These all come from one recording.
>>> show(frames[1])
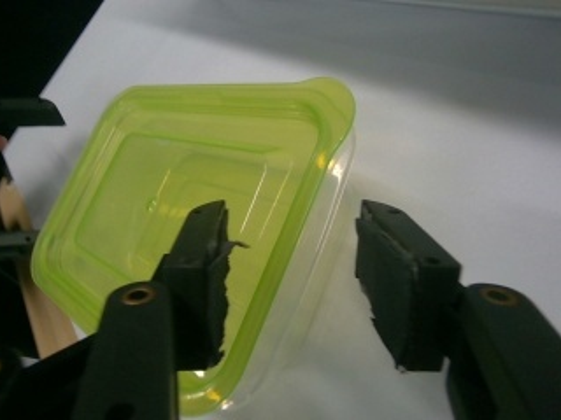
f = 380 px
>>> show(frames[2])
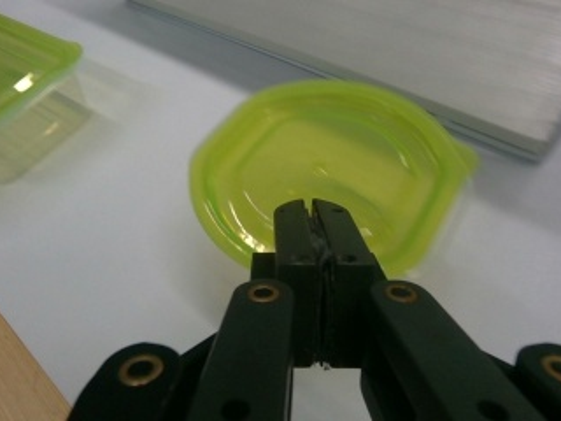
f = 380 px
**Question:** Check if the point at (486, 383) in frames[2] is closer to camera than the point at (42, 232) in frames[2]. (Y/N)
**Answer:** Y

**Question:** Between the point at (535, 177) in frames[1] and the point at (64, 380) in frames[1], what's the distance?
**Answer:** Around 14.1 centimetres.

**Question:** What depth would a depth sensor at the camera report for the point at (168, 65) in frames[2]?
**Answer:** I'd estimate 31.2 centimetres.

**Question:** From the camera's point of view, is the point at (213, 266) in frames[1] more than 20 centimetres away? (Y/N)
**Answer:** N

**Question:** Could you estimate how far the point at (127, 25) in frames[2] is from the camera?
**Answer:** The point at (127, 25) in frames[2] sits about 35.5 centimetres away.

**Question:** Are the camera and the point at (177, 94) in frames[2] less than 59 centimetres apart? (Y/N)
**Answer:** Y

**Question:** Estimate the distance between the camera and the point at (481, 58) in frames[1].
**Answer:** I'd estimate 15.1 centimetres.

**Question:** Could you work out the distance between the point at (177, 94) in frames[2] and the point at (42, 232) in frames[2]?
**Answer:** 13.6 centimetres or so.

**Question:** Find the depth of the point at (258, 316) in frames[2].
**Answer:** Around 6.6 centimetres.

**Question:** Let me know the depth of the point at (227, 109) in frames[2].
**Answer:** Estimated at 27.4 centimetres.

